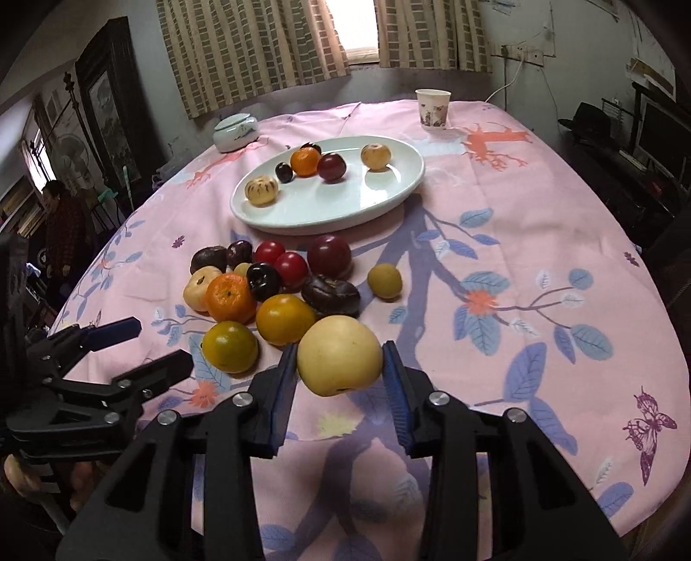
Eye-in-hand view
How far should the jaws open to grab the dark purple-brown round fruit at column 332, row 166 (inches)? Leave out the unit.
1.5
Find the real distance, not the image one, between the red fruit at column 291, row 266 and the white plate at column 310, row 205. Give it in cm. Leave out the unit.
12.3
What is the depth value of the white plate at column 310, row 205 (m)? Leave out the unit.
0.315
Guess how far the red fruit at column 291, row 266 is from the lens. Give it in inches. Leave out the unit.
8.7
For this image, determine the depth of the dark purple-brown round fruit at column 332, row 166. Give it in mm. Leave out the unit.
323
